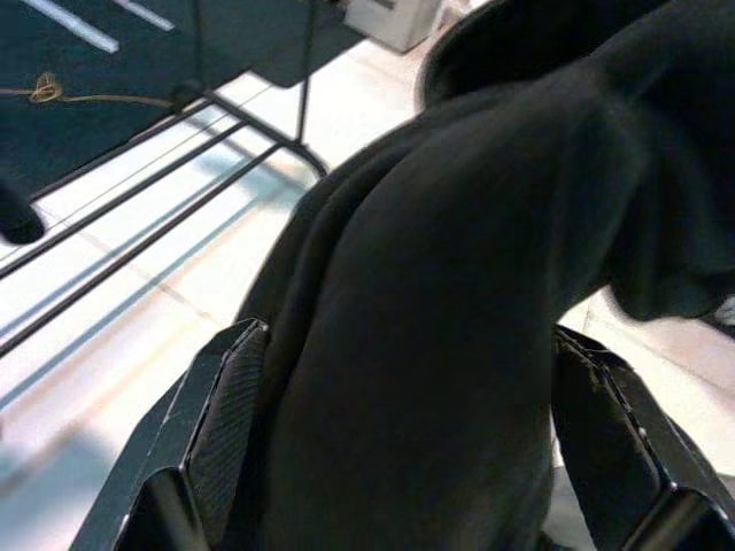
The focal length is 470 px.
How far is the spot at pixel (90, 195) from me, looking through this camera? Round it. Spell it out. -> Ninety-nine centimetres
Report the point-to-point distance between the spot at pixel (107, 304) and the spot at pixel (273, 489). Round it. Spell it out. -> Ninety-two centimetres
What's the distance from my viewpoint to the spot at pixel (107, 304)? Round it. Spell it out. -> Eighty-eight centimetres
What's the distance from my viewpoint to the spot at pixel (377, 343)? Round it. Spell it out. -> Nine centimetres
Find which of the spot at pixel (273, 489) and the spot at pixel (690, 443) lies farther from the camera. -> The spot at pixel (273, 489)
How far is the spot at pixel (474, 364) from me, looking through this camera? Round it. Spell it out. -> Eight centimetres
